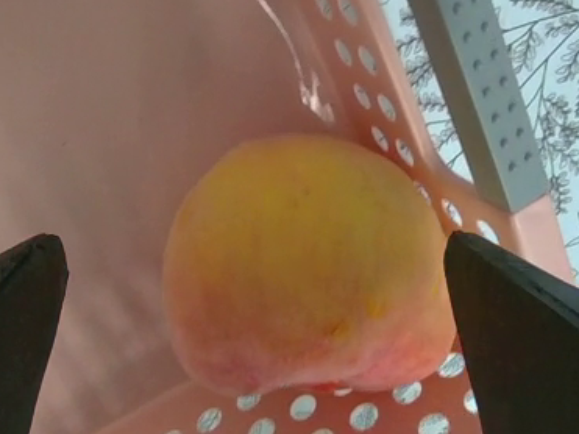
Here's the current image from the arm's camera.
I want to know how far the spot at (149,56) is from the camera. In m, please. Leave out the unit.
0.196

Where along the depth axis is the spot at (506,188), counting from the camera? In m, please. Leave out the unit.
0.151

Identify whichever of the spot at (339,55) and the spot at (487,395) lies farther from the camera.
spot at (339,55)

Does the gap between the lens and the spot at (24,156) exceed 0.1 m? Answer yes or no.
Yes.

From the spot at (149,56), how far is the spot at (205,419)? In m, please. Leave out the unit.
0.117

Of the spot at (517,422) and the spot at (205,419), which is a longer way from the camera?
spot at (205,419)

